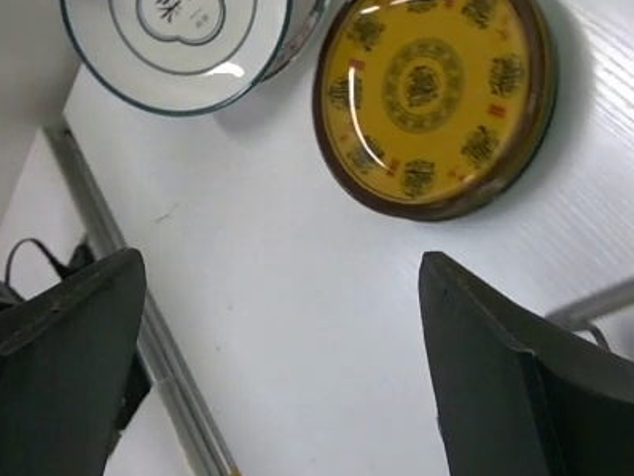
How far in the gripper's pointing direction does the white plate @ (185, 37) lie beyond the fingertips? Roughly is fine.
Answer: 30 cm
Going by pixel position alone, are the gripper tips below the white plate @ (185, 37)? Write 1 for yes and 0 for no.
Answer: 1
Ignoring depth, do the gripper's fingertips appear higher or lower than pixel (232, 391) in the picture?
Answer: Higher
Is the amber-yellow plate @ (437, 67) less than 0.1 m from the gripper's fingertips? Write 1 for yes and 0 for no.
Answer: 0
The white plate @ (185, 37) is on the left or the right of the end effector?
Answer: Left
